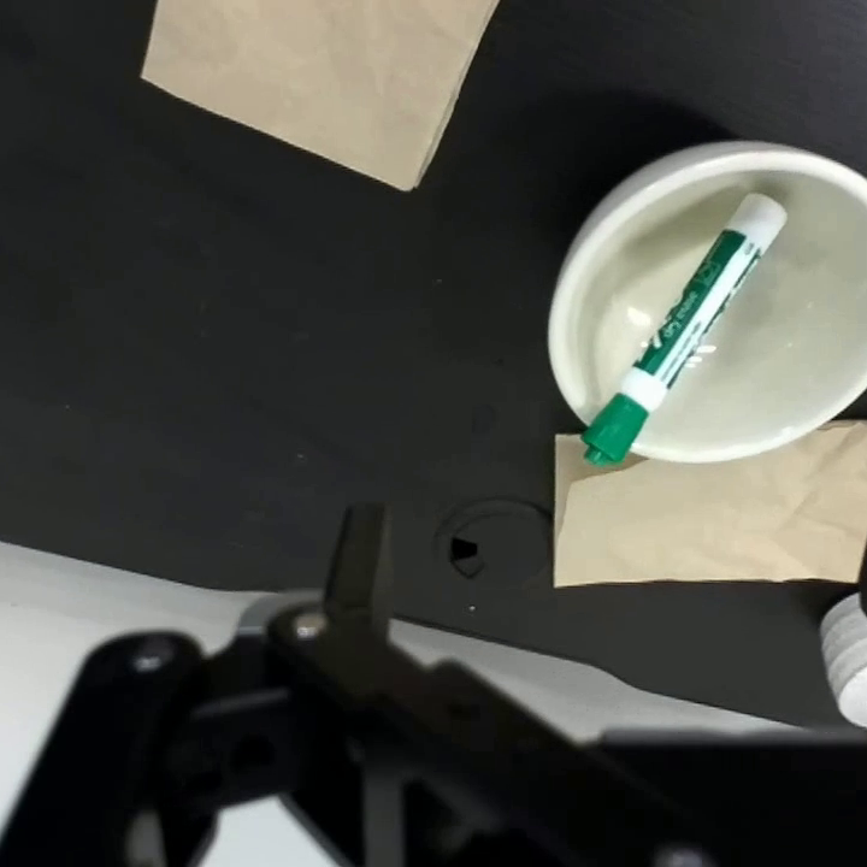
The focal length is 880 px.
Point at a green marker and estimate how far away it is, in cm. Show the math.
Pixel: (754, 226)
Edges: (591, 463), (772, 200)
Span in pixels = √((772 - 591)² + (463 - 200)²) = 319 px
Actual span ≈ 11.6 cm
Depth = focal length × actual span / span in pixels = 880 × 11.6 / 319 = 32.0 cm
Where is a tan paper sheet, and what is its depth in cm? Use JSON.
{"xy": [336, 74], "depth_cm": 31.4}
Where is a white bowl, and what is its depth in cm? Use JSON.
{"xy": [802, 341], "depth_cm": 35.3}
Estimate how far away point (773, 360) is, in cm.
36.1
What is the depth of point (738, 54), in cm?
31.6
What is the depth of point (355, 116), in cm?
32.3
